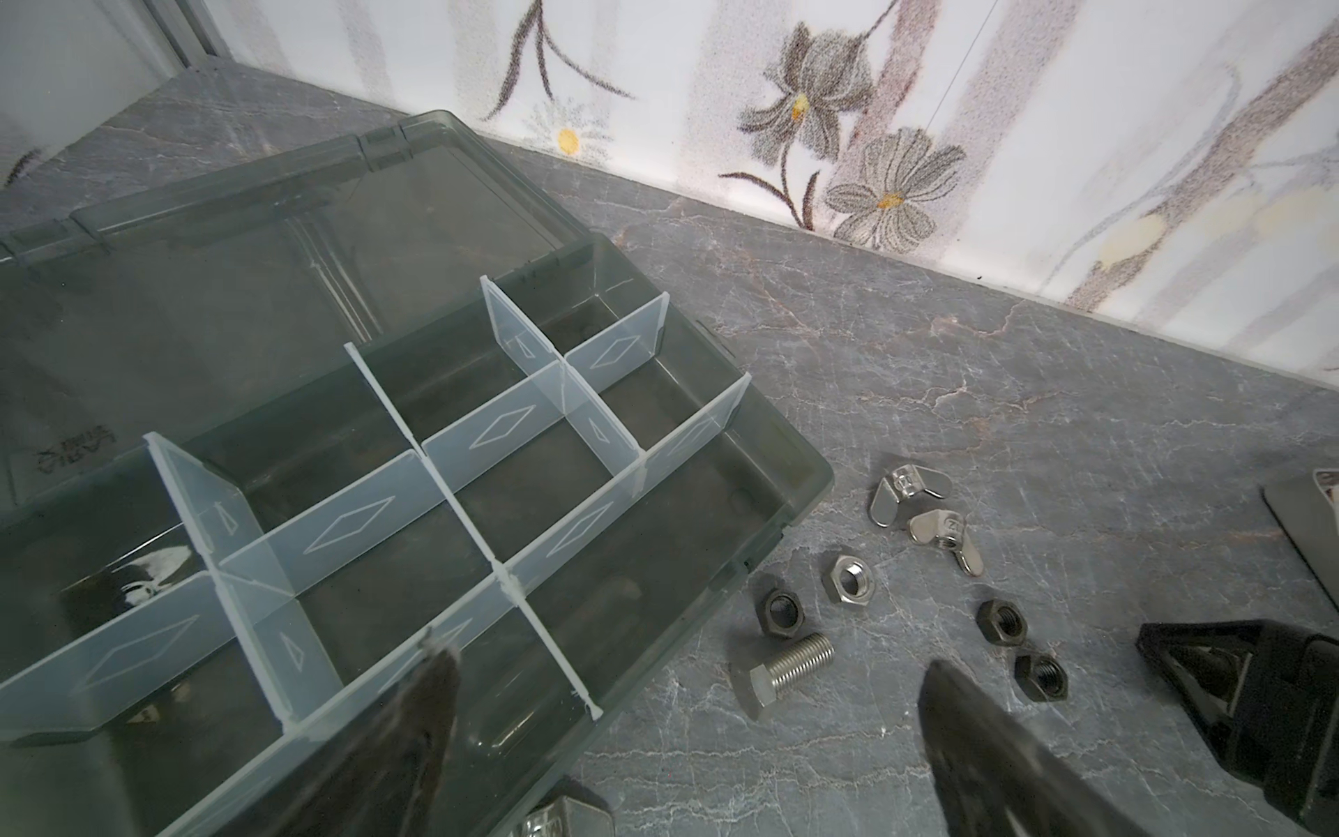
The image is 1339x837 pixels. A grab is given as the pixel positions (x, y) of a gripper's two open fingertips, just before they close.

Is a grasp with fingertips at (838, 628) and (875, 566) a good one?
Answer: Yes

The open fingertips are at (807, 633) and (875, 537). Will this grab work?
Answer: No

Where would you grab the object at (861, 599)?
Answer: [[827, 624], [864, 550]]

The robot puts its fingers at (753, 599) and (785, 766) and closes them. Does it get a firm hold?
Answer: No

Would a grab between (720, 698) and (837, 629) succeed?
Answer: Yes

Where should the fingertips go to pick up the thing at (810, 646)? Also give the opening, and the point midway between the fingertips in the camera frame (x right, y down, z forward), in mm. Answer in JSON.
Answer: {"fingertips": [[720, 697], [842, 640]], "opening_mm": 69, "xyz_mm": [48, 116, 228]}

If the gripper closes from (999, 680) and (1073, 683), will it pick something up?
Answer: Yes

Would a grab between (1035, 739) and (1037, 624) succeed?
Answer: Yes

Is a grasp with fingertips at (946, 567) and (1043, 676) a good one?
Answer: No

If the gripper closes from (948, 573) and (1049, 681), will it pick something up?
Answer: No

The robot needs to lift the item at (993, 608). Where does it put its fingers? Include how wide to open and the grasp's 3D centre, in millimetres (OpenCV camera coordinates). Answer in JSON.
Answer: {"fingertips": [[969, 663], [1023, 589]], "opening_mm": 60, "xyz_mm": [174, 110, 261]}

